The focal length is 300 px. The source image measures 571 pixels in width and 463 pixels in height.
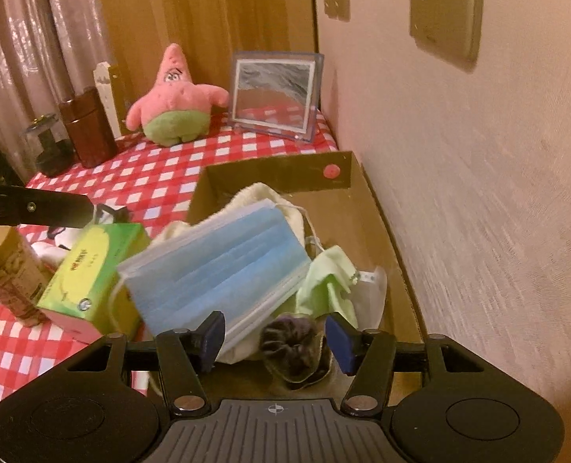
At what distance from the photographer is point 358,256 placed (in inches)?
13.39

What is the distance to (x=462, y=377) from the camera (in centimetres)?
6.4

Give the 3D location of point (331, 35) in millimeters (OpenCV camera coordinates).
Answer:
(89, -374, 463)

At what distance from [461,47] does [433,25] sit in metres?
0.035

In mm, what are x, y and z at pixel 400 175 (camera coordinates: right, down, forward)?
(111, -55, 267)

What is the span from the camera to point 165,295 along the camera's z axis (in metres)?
0.185

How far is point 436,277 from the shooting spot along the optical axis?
0.206 metres

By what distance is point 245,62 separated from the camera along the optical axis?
1.780ft

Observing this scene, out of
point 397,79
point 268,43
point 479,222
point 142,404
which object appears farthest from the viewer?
point 268,43

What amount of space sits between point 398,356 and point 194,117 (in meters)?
0.616

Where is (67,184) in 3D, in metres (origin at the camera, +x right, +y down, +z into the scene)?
(-0.537, -0.127, 0.575)

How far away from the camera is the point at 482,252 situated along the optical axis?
0.143m

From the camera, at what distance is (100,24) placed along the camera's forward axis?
1035 mm

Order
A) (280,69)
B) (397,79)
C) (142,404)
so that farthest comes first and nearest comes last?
(280,69), (397,79), (142,404)

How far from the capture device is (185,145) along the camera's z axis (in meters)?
0.605

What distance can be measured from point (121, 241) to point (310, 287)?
204 mm

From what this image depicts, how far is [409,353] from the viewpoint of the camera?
8.2 cm

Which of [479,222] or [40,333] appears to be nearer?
[479,222]

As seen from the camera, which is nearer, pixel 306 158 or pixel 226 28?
pixel 306 158

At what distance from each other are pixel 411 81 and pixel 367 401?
235 mm

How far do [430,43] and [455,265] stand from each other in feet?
0.507

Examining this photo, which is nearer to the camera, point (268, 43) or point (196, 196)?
point (196, 196)

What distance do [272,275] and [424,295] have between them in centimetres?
13.3
